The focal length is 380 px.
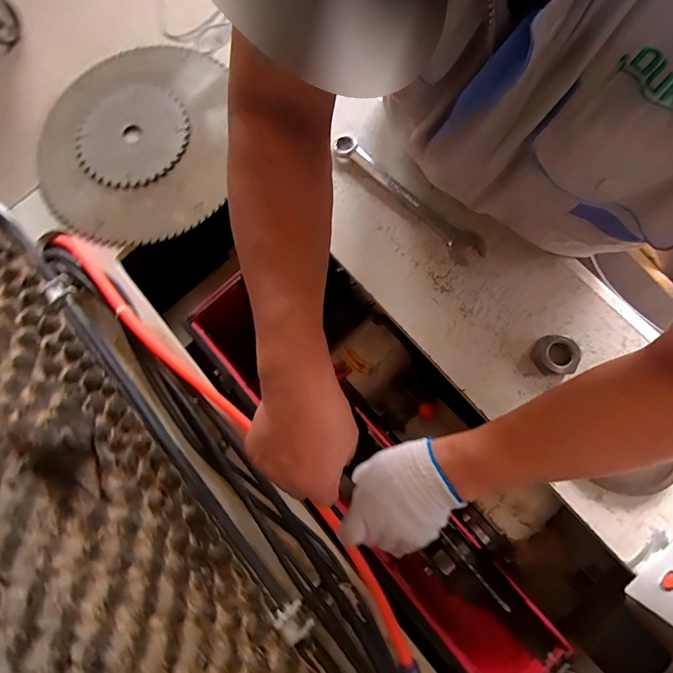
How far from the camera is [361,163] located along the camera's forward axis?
1.745 feet

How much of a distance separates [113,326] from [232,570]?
13.60 inches

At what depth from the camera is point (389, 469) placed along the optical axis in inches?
16.03

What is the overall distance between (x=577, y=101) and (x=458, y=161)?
0.119 metres

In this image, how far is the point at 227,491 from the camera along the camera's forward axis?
444mm

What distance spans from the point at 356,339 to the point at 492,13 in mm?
477

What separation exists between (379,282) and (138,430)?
1.140 feet

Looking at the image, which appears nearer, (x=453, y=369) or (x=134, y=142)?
(x=453, y=369)

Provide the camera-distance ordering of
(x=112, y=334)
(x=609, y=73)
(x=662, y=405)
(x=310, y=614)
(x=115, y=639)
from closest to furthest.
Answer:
(x=609, y=73)
(x=662, y=405)
(x=115, y=639)
(x=310, y=614)
(x=112, y=334)

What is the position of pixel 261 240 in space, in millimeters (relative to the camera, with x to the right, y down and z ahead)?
(-58, -75, 297)

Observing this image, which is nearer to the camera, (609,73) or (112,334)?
(609,73)

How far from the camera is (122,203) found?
0.548 m

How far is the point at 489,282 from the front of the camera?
48.9 centimetres

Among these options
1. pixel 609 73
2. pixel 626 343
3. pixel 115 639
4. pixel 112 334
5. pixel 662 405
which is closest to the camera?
pixel 609 73

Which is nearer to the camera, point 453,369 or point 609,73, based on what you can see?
point 609,73

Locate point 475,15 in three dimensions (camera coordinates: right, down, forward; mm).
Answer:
(80, -186, 221)

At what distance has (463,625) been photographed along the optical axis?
50.1 centimetres

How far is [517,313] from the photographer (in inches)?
18.74

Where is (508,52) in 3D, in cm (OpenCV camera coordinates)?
(9.6, -15.9, 21.3)

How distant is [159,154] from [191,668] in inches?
24.75

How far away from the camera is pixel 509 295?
1.583 ft

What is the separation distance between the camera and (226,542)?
1.407 feet

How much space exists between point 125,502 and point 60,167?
486 millimetres
